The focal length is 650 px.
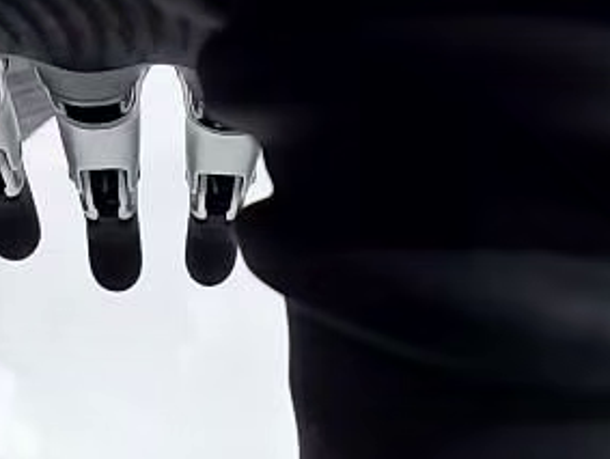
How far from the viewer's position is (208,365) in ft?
1.060

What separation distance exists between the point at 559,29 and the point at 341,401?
31 mm

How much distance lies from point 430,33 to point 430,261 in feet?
0.051

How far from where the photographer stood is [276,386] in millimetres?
341

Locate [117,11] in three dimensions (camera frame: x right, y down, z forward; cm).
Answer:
(-2.0, -2.2, 7.3)

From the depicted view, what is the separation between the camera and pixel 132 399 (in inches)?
11.41

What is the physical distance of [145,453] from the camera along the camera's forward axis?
0.918 feet

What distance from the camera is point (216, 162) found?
0.157 m

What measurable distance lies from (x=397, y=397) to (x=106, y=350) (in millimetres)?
266

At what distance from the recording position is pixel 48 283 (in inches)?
11.62

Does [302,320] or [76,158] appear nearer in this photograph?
[302,320]

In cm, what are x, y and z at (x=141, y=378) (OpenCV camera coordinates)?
(-7.8, 7.0, 29.8)

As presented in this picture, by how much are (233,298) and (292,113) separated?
0.304 meters

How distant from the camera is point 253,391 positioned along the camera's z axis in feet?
1.086

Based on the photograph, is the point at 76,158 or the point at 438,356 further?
the point at 76,158

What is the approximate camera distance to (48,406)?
0.266 m

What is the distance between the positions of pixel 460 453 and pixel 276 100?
0.105 feet

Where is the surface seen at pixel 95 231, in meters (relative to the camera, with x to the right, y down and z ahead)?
(-0.059, 0.001, 0.183)

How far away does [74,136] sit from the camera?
159 millimetres

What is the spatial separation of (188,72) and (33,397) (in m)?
0.210

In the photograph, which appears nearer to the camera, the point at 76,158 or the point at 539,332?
the point at 539,332
